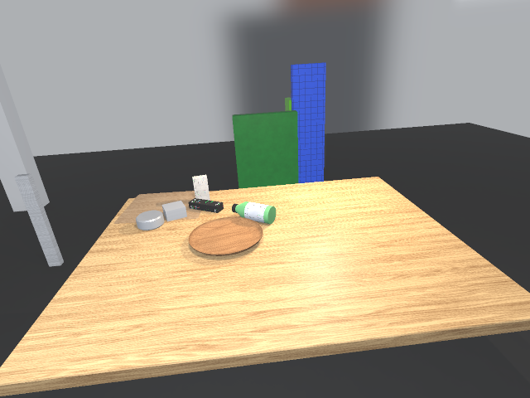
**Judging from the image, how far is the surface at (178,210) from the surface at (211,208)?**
4.4 inches

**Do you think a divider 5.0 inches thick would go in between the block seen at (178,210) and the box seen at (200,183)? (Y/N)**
N

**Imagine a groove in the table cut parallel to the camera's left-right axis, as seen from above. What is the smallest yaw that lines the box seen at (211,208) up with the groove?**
25°

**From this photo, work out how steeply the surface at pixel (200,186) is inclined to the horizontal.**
90°

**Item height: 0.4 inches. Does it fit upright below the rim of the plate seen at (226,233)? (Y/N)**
Y

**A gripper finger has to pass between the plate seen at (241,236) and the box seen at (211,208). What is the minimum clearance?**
3.1 inches

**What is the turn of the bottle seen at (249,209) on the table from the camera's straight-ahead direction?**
60°

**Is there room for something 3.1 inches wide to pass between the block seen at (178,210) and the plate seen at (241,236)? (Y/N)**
Y

